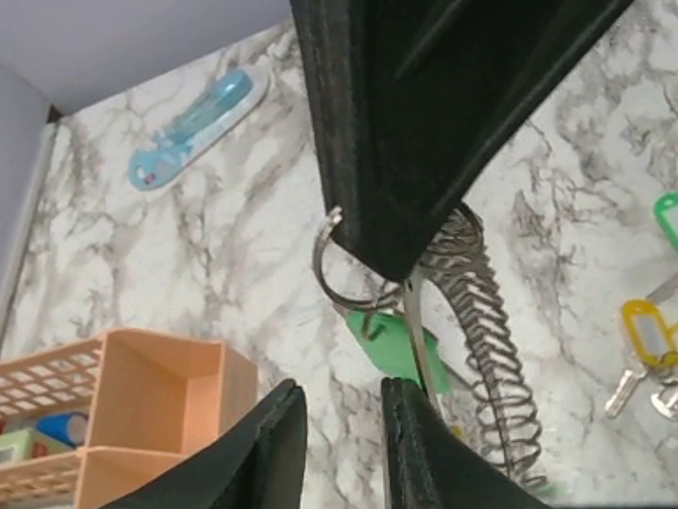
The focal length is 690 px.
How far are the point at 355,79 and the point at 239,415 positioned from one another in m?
0.383

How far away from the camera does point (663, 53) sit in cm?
48.4

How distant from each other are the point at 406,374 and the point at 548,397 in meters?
0.269

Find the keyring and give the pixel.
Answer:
(334, 258)

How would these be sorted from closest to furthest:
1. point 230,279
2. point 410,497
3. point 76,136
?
point 410,497 → point 230,279 → point 76,136

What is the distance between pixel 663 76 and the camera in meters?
0.475

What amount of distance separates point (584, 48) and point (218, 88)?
23.15 inches

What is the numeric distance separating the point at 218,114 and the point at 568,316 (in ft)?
1.338

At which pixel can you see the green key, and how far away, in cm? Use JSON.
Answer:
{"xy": [378, 348], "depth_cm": 15.0}

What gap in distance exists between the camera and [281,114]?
2.110 ft

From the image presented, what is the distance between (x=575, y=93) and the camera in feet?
1.648

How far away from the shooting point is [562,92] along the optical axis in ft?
1.669

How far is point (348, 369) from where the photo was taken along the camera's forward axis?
468 millimetres

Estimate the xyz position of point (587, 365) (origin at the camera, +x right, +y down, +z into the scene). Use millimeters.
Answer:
(146, 65, 393)

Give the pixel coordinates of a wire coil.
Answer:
[485,341]

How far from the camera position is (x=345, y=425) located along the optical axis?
0.446 m

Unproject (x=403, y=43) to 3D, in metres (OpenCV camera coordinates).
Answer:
(0.011, -0.035, 0.118)

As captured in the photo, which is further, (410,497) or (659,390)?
(659,390)

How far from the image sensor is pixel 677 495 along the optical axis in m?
0.335

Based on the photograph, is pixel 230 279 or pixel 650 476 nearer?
pixel 650 476
